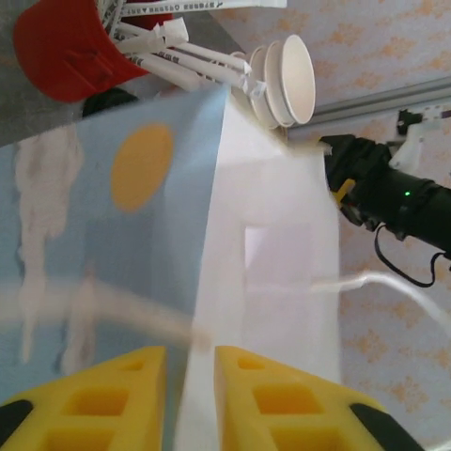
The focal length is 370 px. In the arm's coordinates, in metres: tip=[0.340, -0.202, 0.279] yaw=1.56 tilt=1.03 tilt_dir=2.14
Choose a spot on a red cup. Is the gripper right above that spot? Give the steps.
Red cup: at (68, 55)
Going straight down, the gripper lands at: (177, 360)
Error right in the picture ≈ 0.098 m (measured parallel to the ground, though from here the point appears left of the landing spot)
Error up in the picture ≈ 0.181 m
Picture right, in the arm's axes = (cos(yaw), sin(yaw)) = (cos(1.56), sin(1.56)) = (0.011, 1.000)
Picture up, in the arm's axes = (-sin(yaw), cos(yaw)) = (-1.000, 0.011)
Move = error right × picture right + error up × picture up = 0.098 × (0.011, 1.000) + 0.181 × (-1.000, 0.011) = (-0.180, 0.100) m
Target = tip + move = (0.340, -0.202) + (-0.180, 0.100) = (0.160, -0.102) m
Distance to move = √((-0.180)² + 0.100²) = 0.206 m
Lined up (within 0.02 m)? 0.206 ≥ 0.02, so no
